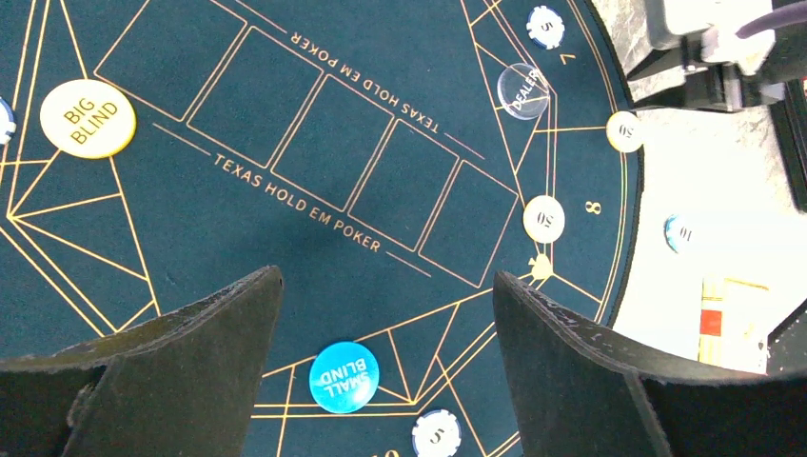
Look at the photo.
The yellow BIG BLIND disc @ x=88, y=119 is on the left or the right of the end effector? left
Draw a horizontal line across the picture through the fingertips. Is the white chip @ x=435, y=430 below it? yes
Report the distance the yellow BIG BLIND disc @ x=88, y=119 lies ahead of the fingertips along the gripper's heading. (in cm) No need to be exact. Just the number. 13
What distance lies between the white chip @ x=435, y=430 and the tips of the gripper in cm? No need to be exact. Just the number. 21
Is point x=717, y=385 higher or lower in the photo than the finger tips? lower
